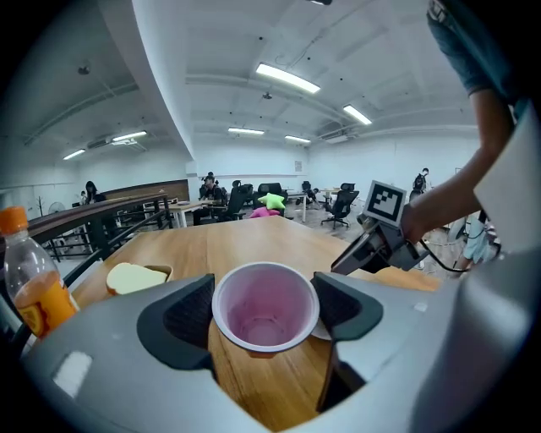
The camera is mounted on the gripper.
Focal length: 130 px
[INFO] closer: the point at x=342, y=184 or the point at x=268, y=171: The point at x=342, y=184
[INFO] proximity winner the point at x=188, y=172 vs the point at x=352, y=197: The point at x=352, y=197
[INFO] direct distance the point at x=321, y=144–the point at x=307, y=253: 6.65 m
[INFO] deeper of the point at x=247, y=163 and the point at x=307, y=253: The point at x=247, y=163
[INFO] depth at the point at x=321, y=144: 5.46 m
